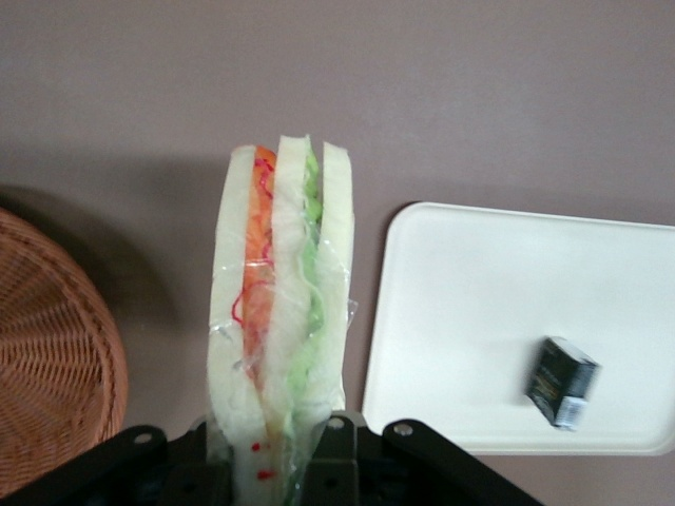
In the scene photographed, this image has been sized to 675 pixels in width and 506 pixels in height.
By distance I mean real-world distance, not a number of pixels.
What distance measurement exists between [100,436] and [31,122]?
26.1 cm

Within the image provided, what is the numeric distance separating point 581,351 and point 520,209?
0.594ft

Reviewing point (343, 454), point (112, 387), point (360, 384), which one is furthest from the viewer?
point (360, 384)

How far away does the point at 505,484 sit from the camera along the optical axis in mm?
91

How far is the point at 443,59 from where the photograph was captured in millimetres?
347

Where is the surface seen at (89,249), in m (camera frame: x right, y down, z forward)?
(-0.219, -0.008, 0.355)

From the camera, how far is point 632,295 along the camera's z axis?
0.43m

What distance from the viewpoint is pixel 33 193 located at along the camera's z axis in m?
0.34

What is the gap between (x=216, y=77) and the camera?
0.33 m

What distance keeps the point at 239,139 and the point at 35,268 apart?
0.20 meters

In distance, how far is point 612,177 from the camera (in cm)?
39.2

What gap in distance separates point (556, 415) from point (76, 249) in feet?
1.54

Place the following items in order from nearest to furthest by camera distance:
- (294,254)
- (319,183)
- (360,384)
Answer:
(294,254) → (319,183) → (360,384)

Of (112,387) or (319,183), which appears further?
(112,387)

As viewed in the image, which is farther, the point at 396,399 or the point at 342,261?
the point at 396,399

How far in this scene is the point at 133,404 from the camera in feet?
1.31

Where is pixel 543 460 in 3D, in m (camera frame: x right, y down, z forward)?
(0.240, 0.238, 0.479)

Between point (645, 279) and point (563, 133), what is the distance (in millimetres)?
187

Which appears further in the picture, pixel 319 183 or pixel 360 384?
pixel 360 384

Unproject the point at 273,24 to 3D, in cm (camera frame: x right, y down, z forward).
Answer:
(-5.3, -18.7, 32.5)

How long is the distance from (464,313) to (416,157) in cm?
16.4

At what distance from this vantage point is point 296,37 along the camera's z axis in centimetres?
33.0

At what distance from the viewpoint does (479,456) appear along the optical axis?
18.38 inches
